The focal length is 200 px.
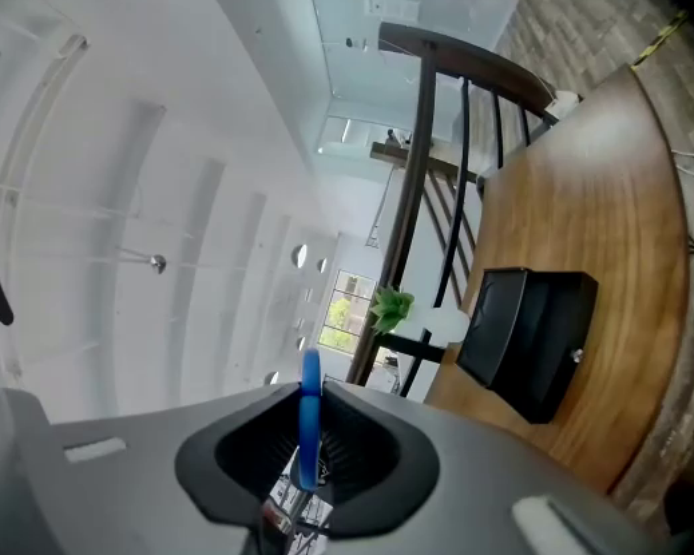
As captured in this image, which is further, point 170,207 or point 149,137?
point 170,207

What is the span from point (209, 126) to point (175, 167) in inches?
30.38

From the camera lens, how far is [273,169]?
2931mm

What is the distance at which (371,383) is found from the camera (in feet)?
20.843

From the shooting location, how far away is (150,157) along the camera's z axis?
1.536 metres

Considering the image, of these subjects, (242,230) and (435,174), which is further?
(242,230)

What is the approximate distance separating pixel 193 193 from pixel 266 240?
7.855 ft

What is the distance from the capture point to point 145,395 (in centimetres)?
209.0

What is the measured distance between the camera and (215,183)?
9.619ft

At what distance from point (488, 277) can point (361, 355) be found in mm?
521

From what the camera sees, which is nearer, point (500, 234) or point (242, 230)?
point (500, 234)

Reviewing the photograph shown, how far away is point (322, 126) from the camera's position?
11.009ft

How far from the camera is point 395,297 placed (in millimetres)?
599

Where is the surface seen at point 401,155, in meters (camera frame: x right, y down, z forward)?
(0.670, -1.416, 2.201)

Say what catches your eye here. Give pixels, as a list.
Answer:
- blue handle (309, 416)
- container (531, 337)

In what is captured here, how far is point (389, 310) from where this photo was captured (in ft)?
1.959

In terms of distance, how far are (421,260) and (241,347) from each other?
500.0cm

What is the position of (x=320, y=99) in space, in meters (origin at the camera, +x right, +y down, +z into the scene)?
(-0.393, -3.459, 3.226)
